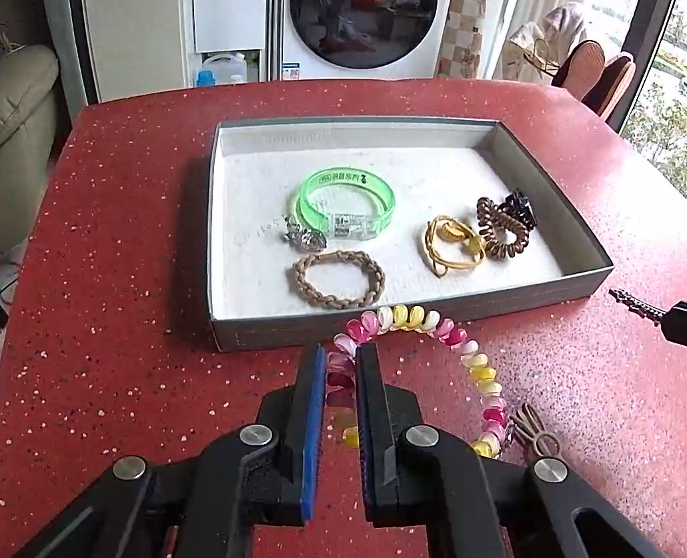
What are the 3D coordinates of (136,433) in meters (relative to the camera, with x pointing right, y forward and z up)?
(-0.117, 0.201, -0.090)

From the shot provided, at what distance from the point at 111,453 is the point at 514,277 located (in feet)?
0.988

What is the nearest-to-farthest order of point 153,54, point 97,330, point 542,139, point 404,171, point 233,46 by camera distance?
point 97,330
point 404,171
point 542,139
point 153,54
point 233,46

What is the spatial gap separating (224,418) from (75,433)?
0.311ft

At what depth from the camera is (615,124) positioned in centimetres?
112.4

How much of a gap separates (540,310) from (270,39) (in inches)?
43.32

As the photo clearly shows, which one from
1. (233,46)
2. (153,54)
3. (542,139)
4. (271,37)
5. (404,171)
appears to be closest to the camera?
(404,171)

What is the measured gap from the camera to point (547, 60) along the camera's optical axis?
3.176ft

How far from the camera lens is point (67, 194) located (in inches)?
12.44

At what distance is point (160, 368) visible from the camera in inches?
9.02

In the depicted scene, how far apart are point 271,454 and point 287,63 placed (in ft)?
4.590

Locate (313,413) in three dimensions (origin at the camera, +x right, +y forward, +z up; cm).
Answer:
(-0.7, 9.0, -3.1)

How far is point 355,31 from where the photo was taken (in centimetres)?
118.9

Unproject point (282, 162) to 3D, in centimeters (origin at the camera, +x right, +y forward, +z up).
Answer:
(-5.6, 36.0, 10.5)

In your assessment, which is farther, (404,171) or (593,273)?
(404,171)

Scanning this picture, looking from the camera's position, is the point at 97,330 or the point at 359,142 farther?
the point at 359,142

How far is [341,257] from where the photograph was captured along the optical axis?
28.6 centimetres

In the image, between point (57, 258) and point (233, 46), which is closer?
point (57, 258)

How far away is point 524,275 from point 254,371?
213 millimetres

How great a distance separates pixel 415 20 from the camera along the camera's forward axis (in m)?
1.191

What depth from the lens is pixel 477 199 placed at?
1.169 feet

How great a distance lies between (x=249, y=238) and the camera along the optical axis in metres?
0.297

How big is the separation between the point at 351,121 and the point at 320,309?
19.7 centimetres
